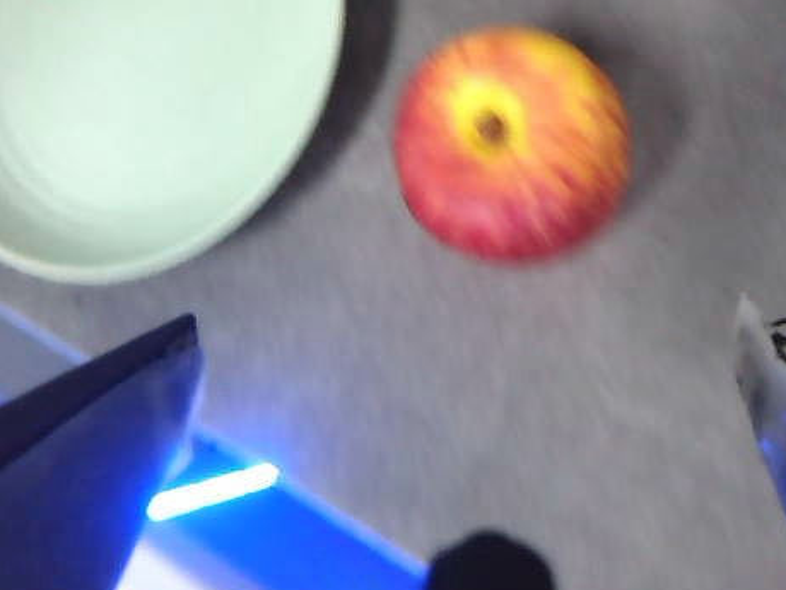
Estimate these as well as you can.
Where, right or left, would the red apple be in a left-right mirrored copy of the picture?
Left.
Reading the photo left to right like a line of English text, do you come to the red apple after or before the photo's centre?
After.
